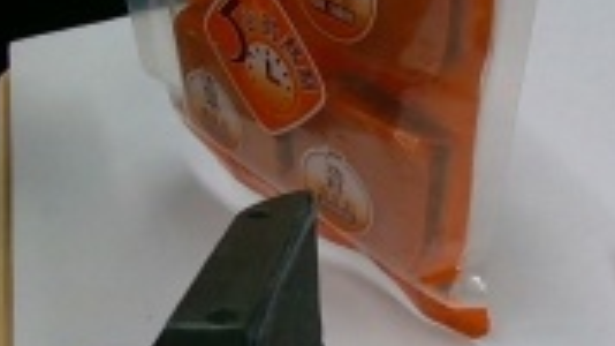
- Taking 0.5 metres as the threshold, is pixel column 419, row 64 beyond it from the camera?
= No.
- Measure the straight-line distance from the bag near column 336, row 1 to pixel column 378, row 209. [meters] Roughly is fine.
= 0.07
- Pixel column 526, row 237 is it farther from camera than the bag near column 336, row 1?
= Yes.
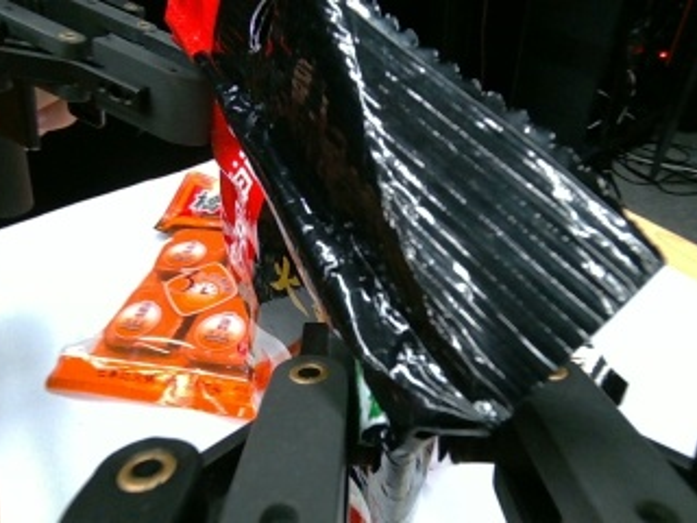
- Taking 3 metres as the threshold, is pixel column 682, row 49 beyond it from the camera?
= No.
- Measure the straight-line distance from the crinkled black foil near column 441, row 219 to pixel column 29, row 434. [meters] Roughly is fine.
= 0.36
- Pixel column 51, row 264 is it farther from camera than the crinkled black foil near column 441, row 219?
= Yes.
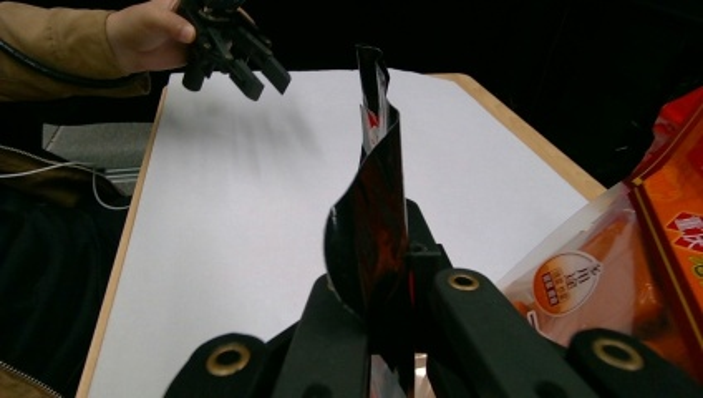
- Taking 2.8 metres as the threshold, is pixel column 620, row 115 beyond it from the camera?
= No.
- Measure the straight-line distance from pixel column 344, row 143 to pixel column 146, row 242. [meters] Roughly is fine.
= 0.26
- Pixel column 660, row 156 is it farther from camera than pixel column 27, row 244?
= No.
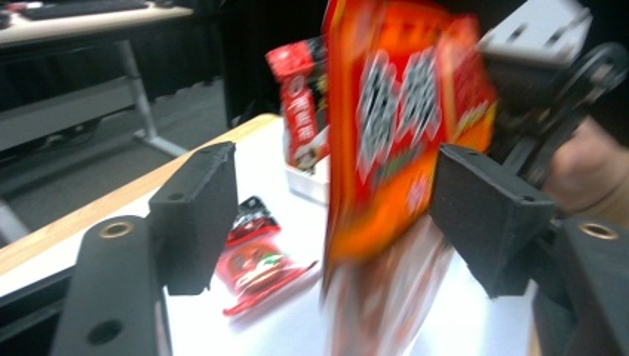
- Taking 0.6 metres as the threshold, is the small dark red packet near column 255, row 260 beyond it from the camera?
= No.
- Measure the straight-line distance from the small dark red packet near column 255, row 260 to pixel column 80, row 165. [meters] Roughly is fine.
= 1.77
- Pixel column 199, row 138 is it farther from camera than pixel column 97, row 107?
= Yes.
